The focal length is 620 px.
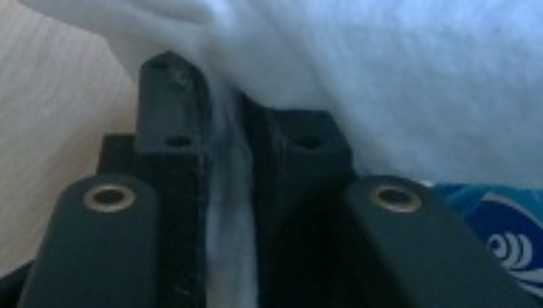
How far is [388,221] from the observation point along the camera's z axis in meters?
0.073

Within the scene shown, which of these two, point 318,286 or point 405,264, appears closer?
point 405,264

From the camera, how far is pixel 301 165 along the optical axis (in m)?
0.080

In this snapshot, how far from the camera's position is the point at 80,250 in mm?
62

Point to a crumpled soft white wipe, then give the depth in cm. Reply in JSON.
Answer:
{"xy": [352, 26], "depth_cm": 8.4}

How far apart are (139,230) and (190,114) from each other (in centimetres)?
2.2

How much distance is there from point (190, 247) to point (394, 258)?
27 mm

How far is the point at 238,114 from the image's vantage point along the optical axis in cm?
9.8

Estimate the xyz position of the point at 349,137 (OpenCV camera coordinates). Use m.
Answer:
(0.011, -0.003, 0.092)

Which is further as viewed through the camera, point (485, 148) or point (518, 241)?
point (518, 241)

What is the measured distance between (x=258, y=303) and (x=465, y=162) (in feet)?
0.113

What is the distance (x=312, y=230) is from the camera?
8.3 centimetres

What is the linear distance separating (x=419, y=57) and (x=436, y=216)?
0.022 metres

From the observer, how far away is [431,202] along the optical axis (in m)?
0.078

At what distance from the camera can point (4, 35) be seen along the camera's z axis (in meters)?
0.148

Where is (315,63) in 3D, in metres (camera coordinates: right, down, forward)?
(0.006, -0.013, 0.088)

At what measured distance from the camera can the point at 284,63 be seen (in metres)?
0.090

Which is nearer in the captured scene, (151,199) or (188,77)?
(151,199)
